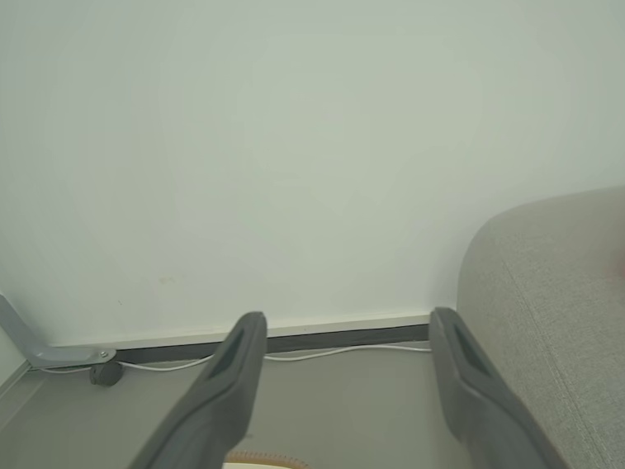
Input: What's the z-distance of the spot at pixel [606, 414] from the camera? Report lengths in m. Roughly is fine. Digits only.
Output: 0.23
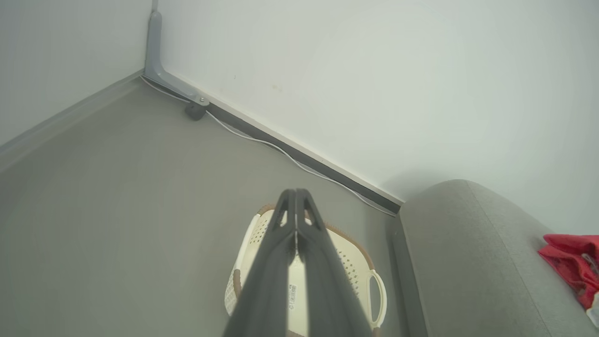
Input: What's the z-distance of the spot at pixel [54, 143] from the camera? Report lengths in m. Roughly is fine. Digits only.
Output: 0.49
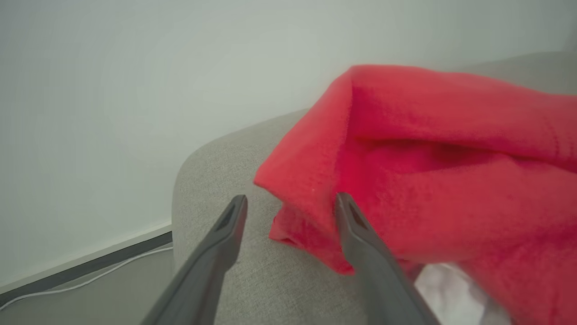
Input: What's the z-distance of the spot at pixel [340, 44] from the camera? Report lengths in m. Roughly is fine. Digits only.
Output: 0.48
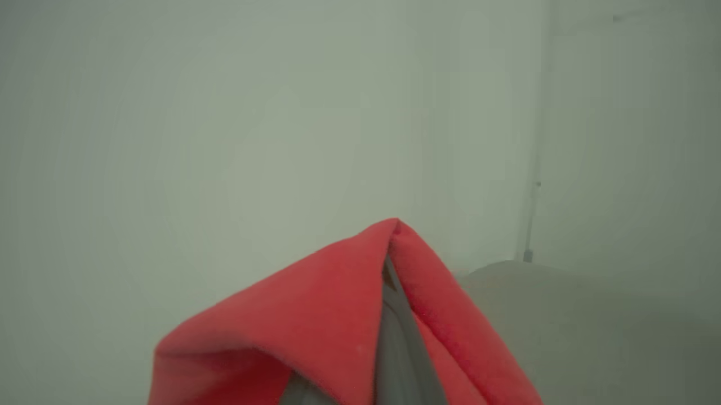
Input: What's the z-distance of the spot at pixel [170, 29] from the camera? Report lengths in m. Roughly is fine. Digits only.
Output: 0.32
